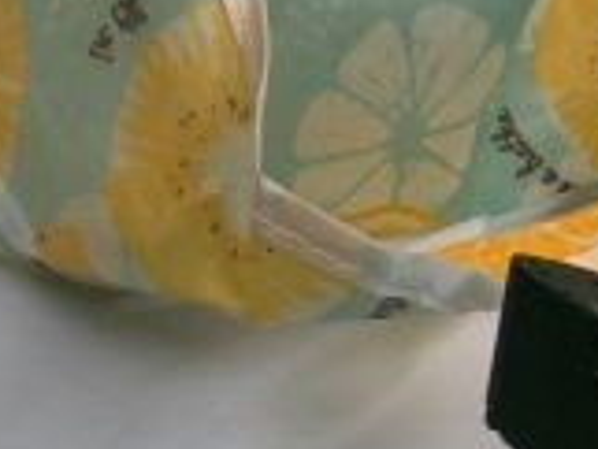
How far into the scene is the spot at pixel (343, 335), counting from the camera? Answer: about 6.0in
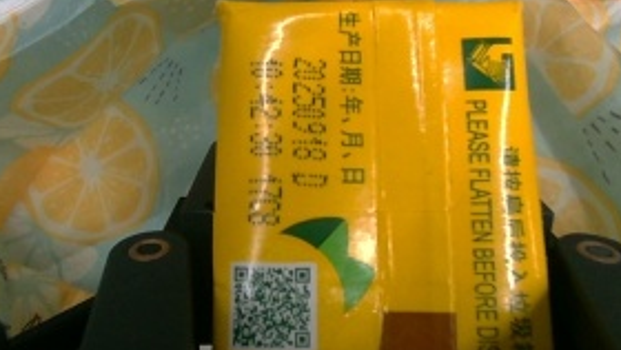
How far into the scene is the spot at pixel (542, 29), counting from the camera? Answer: about 4.3in
